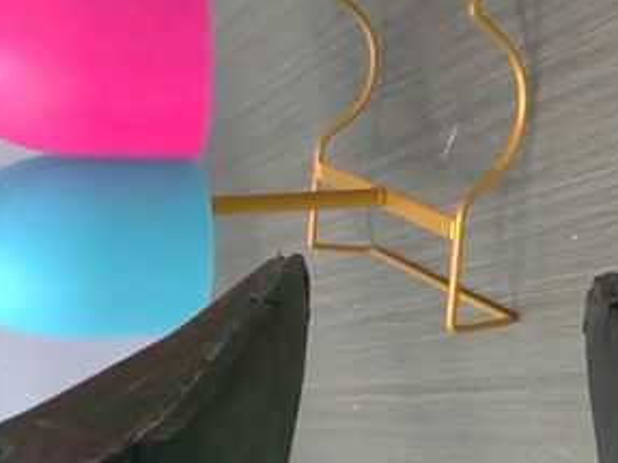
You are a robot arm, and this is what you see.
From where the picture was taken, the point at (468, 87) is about 0.523 meters away.
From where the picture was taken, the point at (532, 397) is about 0.496 meters away.
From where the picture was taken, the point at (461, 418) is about 0.557 meters away.
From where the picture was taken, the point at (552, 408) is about 0.483 meters away.
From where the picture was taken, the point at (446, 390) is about 0.567 meters away.
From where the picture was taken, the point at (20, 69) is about 0.348 meters away.
